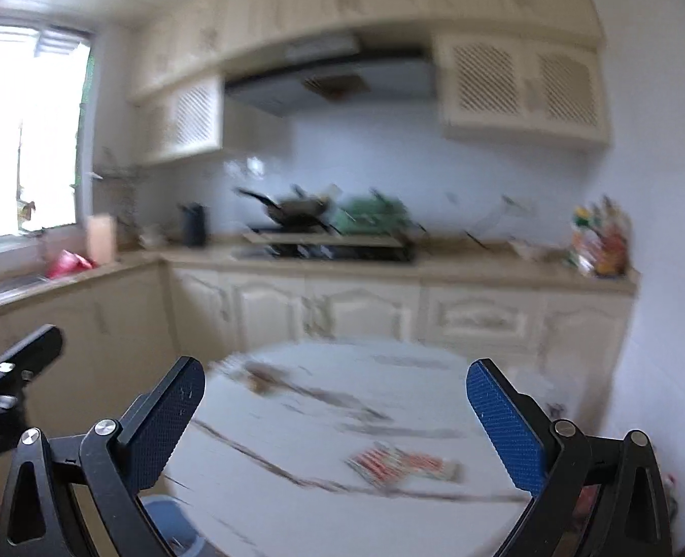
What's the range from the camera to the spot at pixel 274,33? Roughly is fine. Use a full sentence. The depth of the spot at pixel 274,33 is 1075 millimetres.
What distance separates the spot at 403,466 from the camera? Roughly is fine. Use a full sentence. In camera coordinates, the spot at 403,466 has a depth of 339 millimetres.
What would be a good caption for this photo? A gripper reaches toward a white marble-patterned table in a kitchen with cream cabinets.
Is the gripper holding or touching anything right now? No, there is nothing between its jaws and it doesn't appear to be touching anything.
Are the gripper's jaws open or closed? The gripper is open, with its two jaws spread wide apart.
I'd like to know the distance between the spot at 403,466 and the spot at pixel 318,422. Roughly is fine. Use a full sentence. The distance separating the spot at 403,466 and the spot at pixel 318,422 is roughly 147 millimetres.
